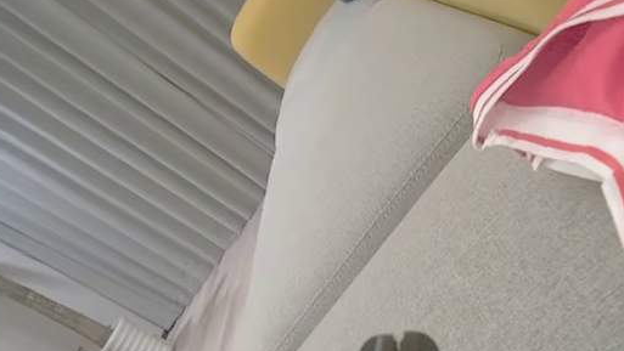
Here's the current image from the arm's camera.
Prompt: Of the two, pixel (195,88) and pixel (315,63), which is closest to the camera?
Response: pixel (315,63)

Prompt: What is the direct line distance between pixel (314,177) and pixel (315,63) in m?
Response: 1.07

Prompt: So is pixel (190,333) further from the camera than 1.9m, would you say? True or false?
Response: true

Prompt: Not the pixel distance, the real one: how far is pixel (181,29) from pixel (61,35) in m?
Response: 0.68

Prompt: Taking depth into account, what's the distance between pixel (235,186) and pixel (195,88) in m?
Response: 0.64

Prompt: Checking: how far is pixel (235,186) from my camera right now in m?
Response: 4.09

Prompt: How far does the camera sit from pixel (314,177) in m?
Response: 0.89

Prompt: Does pixel (181,29) fall at a range of less than 3m from the camera? True or false?
Response: false

